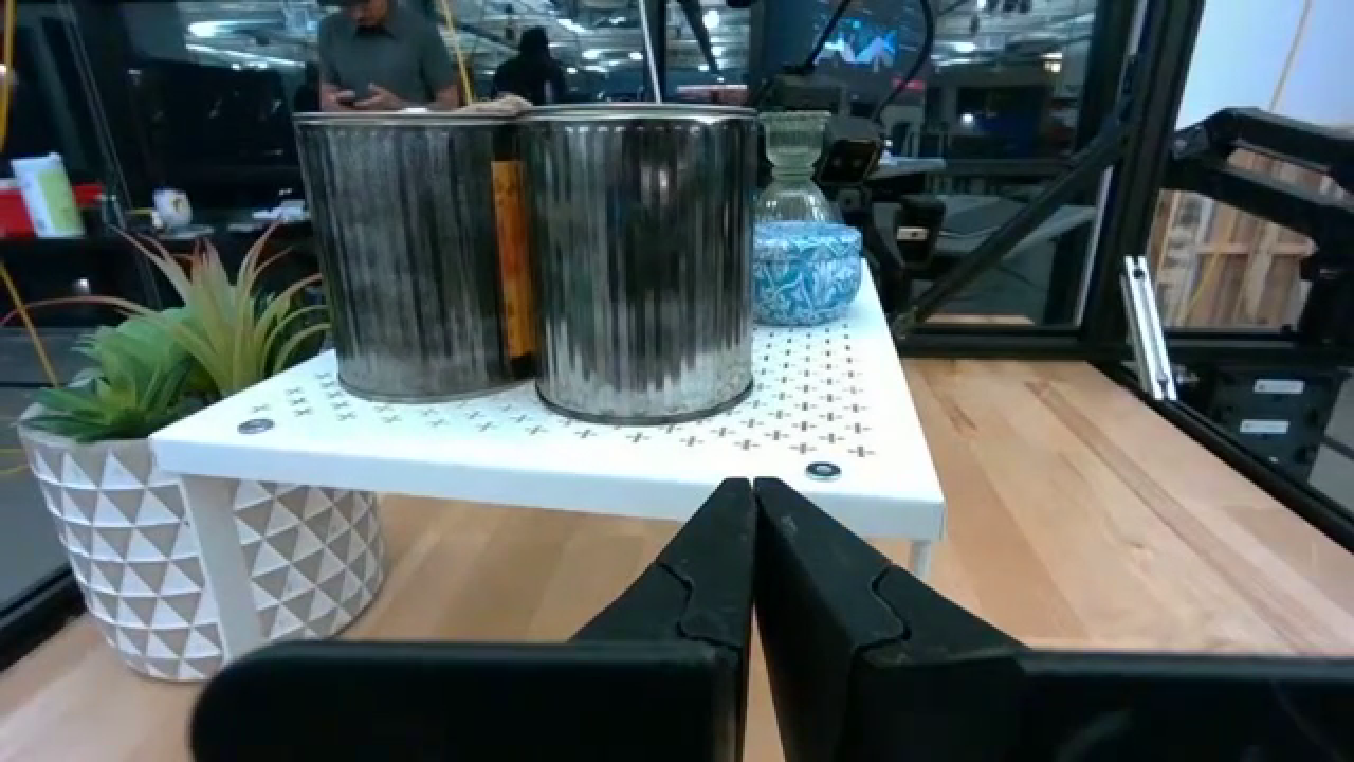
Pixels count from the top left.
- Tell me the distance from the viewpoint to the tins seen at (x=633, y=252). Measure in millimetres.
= 191
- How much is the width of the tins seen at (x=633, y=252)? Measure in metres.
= 0.065
